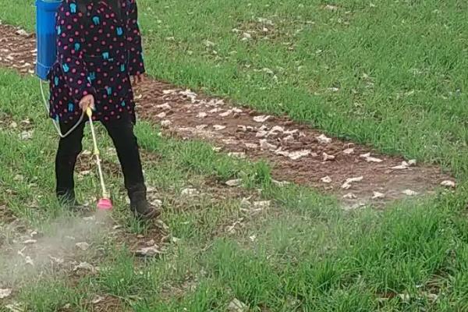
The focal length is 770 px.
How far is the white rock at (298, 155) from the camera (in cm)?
582.0
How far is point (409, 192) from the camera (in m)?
4.98
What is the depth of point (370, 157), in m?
5.67
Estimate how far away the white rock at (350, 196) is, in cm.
500.0
